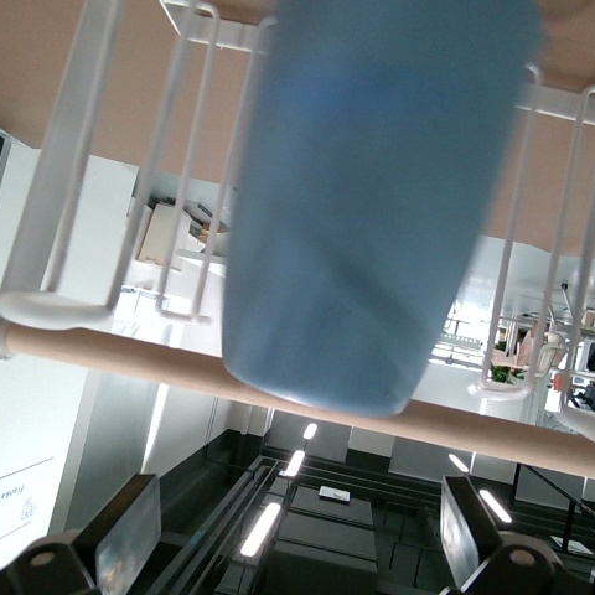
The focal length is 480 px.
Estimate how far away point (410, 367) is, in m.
0.122
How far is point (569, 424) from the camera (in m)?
0.170
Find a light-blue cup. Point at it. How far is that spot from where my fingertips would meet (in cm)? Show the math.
Where the fingertips would meet: at (303, 484), depth ≈ 16.4 cm
Light-blue cup: at (368, 211), depth ≈ 10.9 cm
Forward = object depth - fingertip depth = 10.9 - 16.4 = -5.5 cm
Right of the fingertips ≈ 1.8 cm
Down from the fingertips ≈ -8.3 cm
Distance = √(forward² + right² + down²) = √((-5.5)² + 1.8² + (-8.3)²) = 10.1 cm
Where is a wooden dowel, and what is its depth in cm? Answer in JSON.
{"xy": [96, 352], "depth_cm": 16.4}
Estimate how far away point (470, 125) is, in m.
0.106
